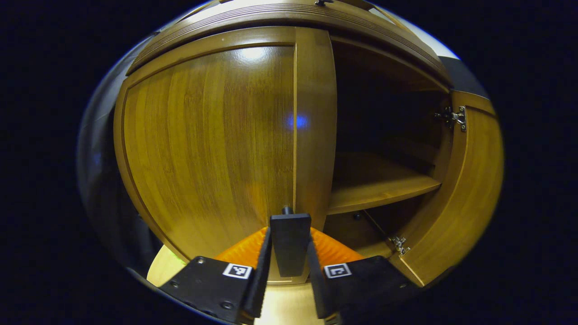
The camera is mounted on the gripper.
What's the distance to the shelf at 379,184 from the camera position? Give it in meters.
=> 0.171
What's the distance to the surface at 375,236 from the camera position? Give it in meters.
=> 0.328
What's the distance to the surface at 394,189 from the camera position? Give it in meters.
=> 0.153
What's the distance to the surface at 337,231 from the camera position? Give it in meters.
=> 0.381
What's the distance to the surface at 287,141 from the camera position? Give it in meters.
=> 0.122
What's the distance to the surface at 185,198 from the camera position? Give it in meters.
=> 0.140
